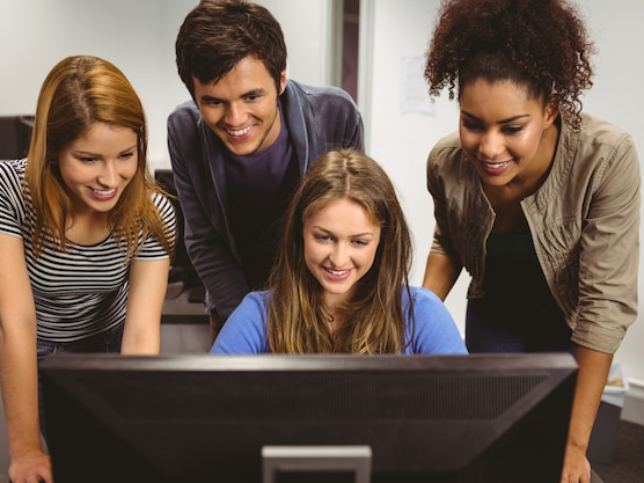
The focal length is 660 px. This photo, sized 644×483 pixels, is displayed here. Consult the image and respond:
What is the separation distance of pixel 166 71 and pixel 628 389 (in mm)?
3192

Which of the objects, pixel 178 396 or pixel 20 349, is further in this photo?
pixel 20 349

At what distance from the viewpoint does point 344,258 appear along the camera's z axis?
121 cm

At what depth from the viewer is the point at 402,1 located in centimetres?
330

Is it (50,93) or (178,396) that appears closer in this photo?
(178,396)

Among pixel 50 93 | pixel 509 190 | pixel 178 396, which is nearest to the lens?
pixel 178 396

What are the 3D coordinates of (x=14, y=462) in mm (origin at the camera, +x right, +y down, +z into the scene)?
(-482, 347, 1021)

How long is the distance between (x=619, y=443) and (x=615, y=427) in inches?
10.1

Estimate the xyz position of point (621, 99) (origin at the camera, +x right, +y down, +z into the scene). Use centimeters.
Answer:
(119, -57, 265)

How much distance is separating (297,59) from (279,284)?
2.60 metres

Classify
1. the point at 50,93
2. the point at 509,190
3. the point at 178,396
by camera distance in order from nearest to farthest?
the point at 178,396, the point at 50,93, the point at 509,190

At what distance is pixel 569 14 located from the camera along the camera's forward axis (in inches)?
46.7

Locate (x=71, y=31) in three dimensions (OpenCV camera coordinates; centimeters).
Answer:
(-153, -128, 399)

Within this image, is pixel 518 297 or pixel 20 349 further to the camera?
pixel 518 297

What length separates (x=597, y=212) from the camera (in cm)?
126

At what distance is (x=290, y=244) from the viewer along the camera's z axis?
4.24 feet

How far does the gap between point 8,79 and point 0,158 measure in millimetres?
530

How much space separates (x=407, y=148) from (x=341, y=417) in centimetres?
292

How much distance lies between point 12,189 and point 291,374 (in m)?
0.82

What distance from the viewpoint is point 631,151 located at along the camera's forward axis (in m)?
1.25

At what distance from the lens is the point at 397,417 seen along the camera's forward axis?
1.94 feet

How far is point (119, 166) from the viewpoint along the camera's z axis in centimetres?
116

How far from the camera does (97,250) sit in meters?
1.27
